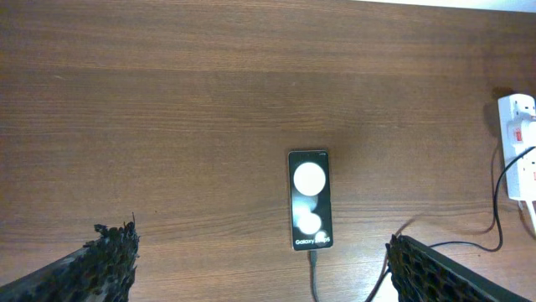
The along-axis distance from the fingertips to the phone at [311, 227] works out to 28 centimeters.
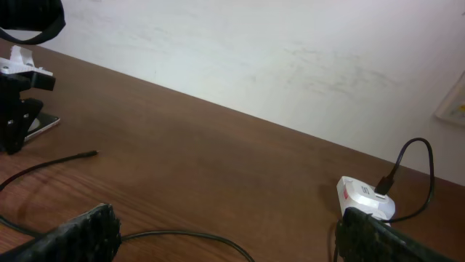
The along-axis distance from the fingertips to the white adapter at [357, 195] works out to 20 centimeters.
